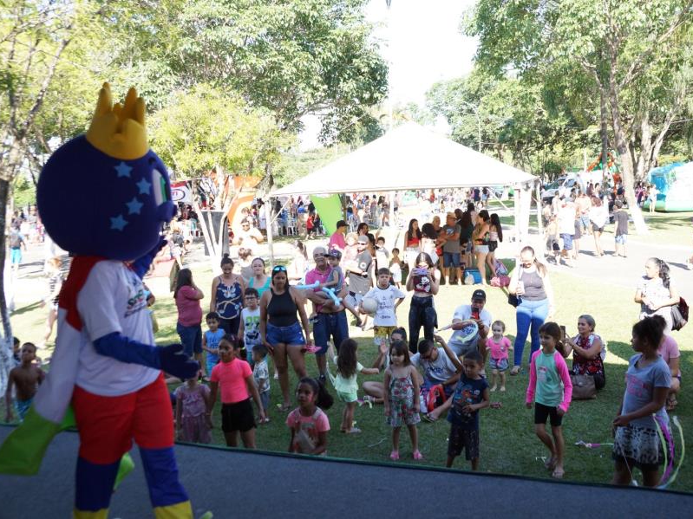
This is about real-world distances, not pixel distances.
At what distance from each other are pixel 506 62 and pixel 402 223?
30.7 feet

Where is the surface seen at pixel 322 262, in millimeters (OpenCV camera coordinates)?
(-324, 34, 8293)

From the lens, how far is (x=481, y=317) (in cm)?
742

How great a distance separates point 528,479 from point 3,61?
22.7ft

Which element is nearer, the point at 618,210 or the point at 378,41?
the point at 618,210

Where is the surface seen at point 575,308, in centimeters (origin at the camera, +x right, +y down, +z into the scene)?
(413, 88, 1131)

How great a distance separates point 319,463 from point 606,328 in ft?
23.8

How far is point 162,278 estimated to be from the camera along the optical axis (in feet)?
51.5

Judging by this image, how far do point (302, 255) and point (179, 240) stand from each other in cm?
1013

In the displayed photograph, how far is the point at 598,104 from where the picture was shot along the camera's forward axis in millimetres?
34248

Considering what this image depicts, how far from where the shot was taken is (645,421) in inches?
168

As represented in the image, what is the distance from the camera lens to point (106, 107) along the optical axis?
3136 mm

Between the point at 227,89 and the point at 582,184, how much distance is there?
2559 cm

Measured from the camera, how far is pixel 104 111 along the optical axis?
10.3ft

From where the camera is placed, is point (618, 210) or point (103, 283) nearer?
point (103, 283)

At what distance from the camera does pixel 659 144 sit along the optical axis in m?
38.3

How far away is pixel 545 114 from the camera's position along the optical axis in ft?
121

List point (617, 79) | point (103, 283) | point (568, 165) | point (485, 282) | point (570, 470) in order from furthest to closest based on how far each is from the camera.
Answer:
1. point (568, 165)
2. point (617, 79)
3. point (485, 282)
4. point (570, 470)
5. point (103, 283)

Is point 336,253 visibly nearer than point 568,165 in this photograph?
Yes

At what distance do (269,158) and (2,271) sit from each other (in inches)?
479

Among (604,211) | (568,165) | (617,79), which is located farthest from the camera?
(568,165)

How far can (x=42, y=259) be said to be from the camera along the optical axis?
24995mm

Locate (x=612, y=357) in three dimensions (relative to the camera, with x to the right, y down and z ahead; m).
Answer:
(3.59, 1.32, 8.45)
